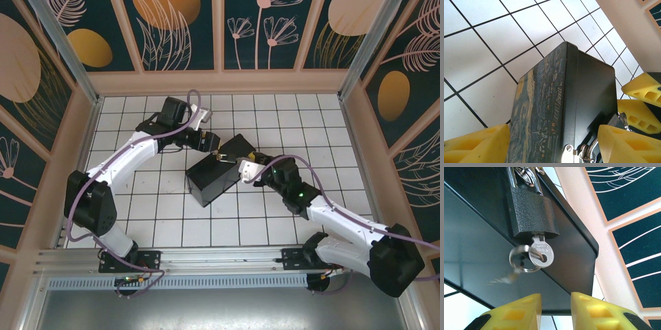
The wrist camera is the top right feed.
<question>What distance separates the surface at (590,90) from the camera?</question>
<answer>Along the camera's viewing axis, the surface at (590,90) is 14.8cm out.</answer>
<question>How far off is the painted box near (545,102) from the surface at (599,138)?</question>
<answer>The actual distance between the surface at (599,138) and the painted box near (545,102) is close to 7.7cm.</answer>
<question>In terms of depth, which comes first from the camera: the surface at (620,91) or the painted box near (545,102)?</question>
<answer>Looking at the surface at (620,91) and the painted box near (545,102), the camera sits closer to the painted box near (545,102).</answer>
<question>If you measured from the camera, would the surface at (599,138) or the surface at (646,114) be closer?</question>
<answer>Of the surface at (599,138) and the surface at (646,114), the lower depth value goes to the surface at (599,138).</answer>
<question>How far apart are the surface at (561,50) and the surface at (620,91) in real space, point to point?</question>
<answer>The surface at (561,50) and the surface at (620,91) sit about 39.5cm from each other.</answer>
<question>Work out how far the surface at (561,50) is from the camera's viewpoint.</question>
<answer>The camera sees the surface at (561,50) at a depth of 15.8cm.</answer>
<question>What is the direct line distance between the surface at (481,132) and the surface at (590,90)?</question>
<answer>The distance of the surface at (481,132) from the surface at (590,90) is about 11.2cm.</answer>
